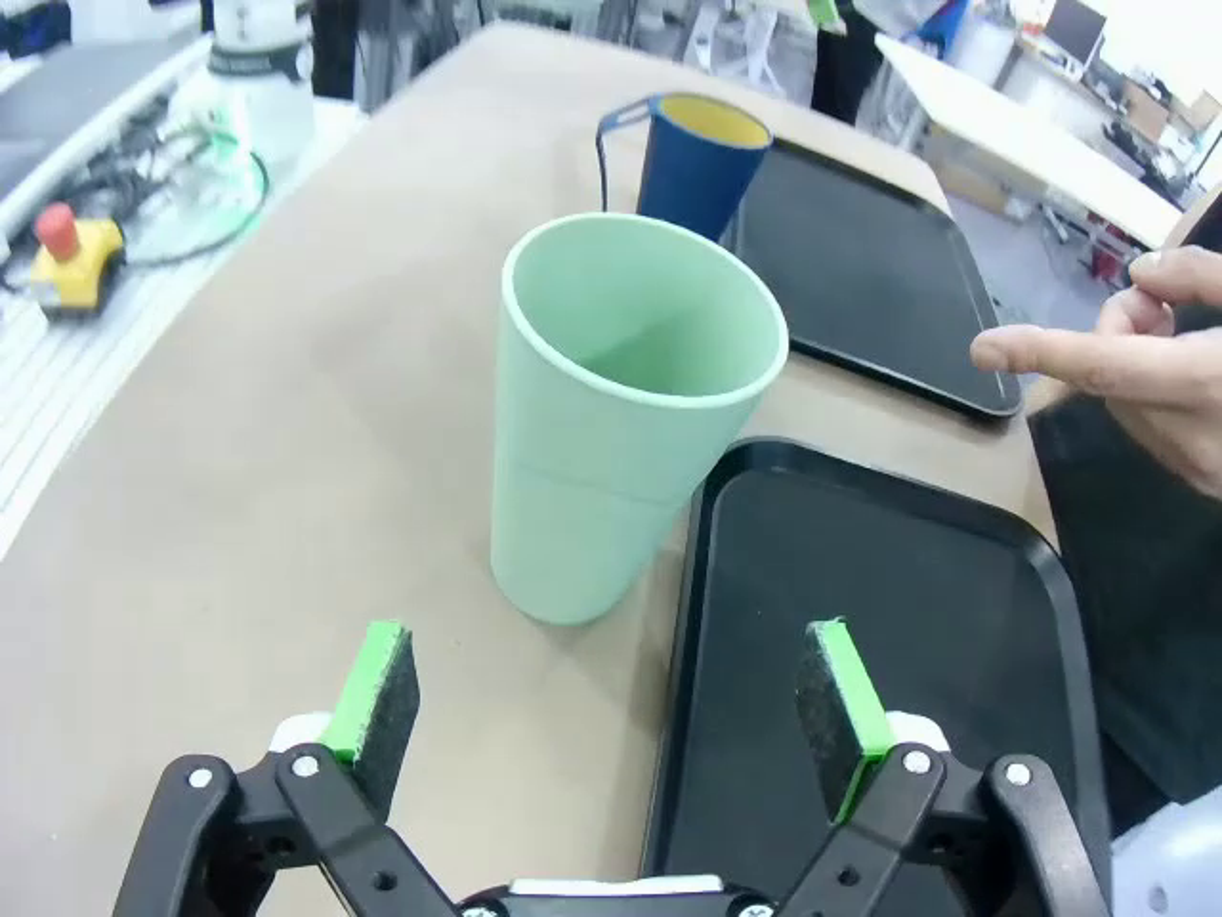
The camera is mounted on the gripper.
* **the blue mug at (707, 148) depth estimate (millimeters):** 379
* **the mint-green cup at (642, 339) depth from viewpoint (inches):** 10.2
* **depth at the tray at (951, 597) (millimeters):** 361
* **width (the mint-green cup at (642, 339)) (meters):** 0.075
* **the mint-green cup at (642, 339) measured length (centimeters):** 13.8
